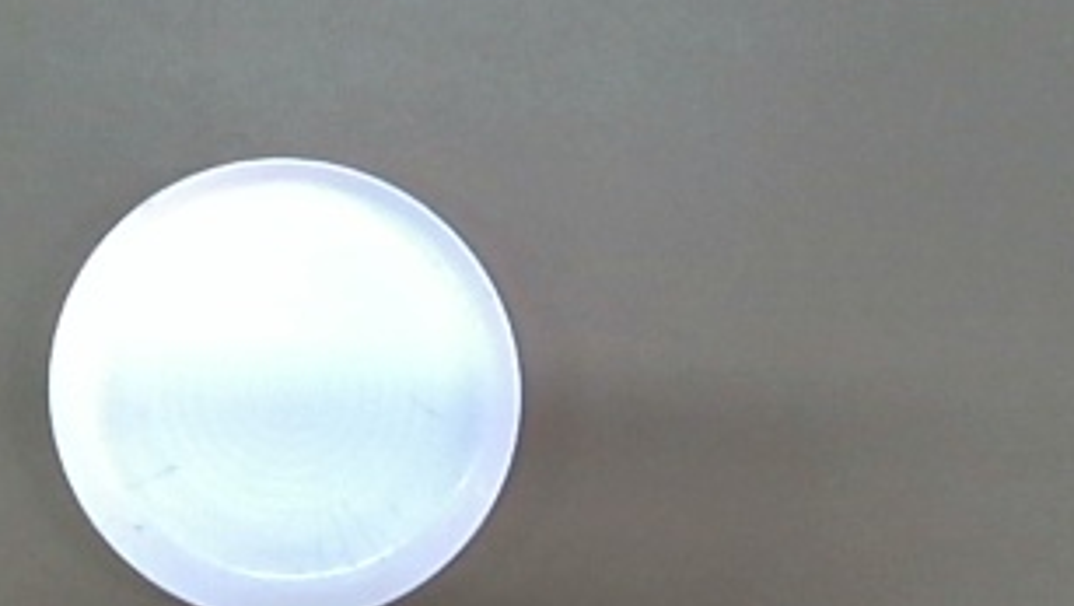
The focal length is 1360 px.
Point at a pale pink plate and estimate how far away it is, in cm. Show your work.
Position in the image: (285, 390)
Endpoints: (50, 392), (519, 392)
Size in the image = 519 − 50 = 469 px
Actual size ≈ 18.6 cm
Depth = focal length × actual size / size in the image = 1360 × 18.6 / 469 = 53.9 cm
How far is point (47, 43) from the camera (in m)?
0.521
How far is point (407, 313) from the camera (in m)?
0.537
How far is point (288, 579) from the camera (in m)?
0.561
